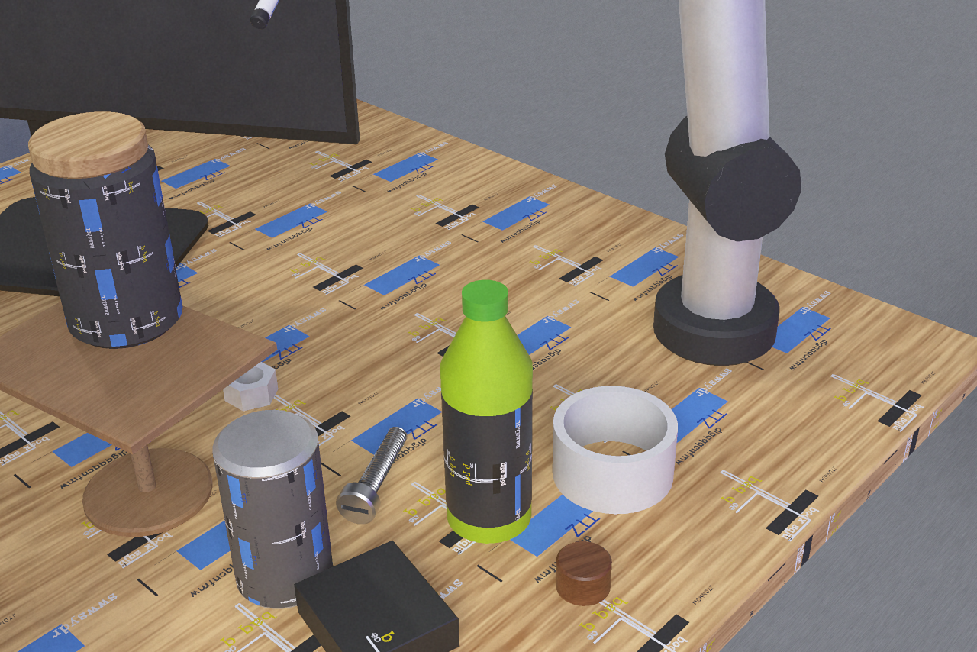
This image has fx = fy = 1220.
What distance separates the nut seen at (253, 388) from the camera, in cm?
It's 98 cm away.
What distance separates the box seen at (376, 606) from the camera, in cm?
It's 77 cm away.
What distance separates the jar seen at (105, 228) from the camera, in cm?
It's 78 cm away.
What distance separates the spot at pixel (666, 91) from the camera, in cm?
It's 353 cm away.
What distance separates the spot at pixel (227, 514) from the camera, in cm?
It's 77 cm away.
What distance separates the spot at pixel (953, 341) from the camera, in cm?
It's 106 cm away.
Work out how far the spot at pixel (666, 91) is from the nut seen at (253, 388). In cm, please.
Somewhere around 275 cm.
